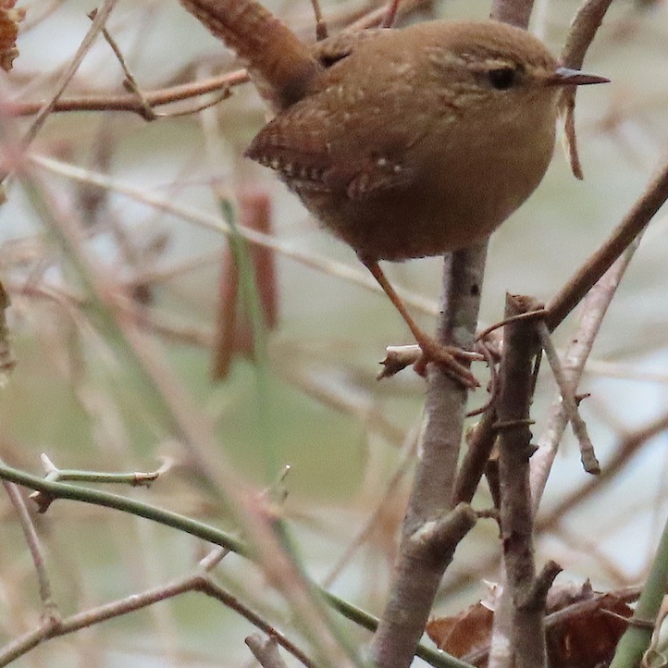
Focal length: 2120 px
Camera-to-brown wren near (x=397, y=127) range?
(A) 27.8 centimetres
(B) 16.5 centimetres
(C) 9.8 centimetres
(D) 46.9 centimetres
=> D
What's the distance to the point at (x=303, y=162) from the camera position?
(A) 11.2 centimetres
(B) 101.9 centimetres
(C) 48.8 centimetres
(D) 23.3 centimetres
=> C
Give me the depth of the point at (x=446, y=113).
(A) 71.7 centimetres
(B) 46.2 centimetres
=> B
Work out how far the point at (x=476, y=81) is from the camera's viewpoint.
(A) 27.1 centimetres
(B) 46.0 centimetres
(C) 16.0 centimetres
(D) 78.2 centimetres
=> B
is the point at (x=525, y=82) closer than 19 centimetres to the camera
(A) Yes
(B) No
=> B
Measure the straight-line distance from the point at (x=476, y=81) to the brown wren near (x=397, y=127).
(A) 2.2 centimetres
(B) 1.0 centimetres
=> A
